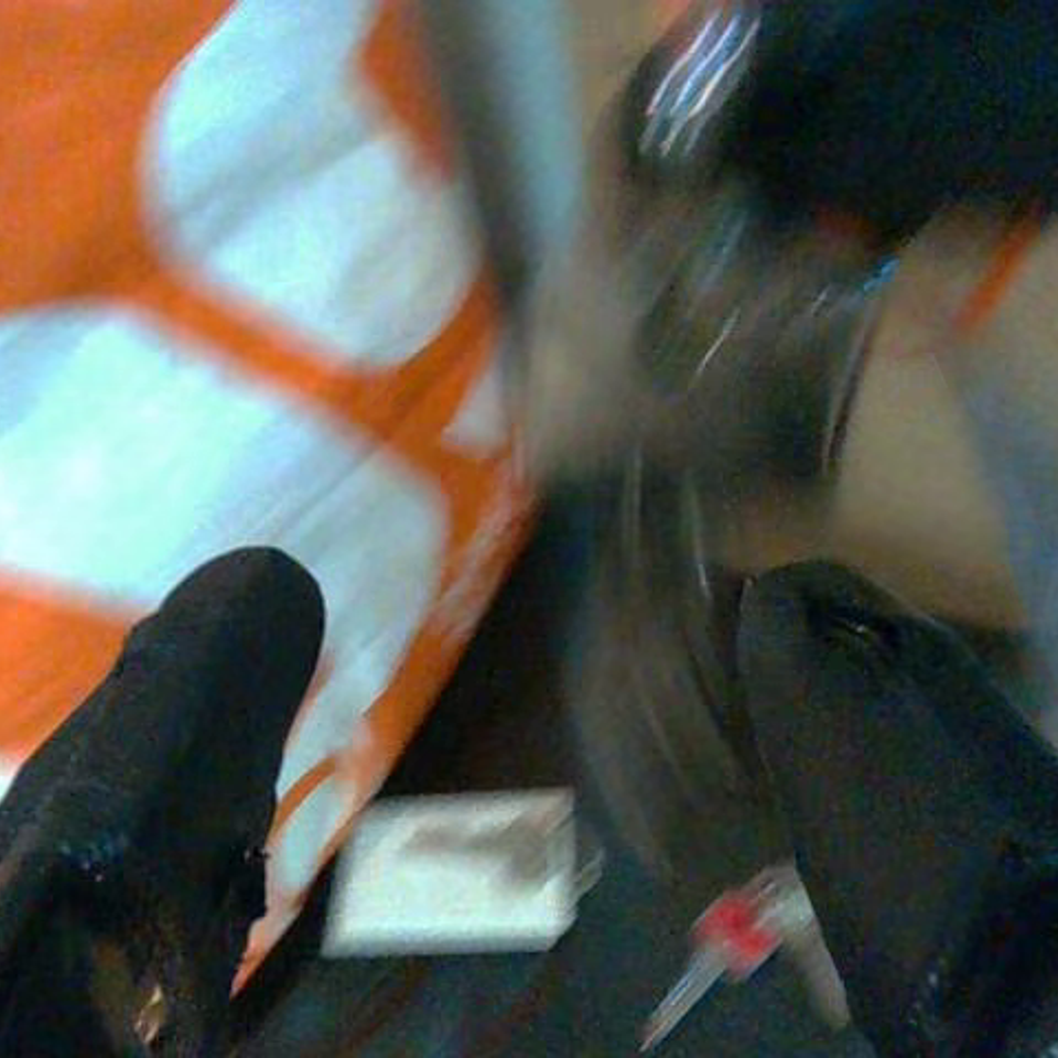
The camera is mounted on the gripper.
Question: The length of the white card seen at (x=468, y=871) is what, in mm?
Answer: Maybe 85 millimetres.

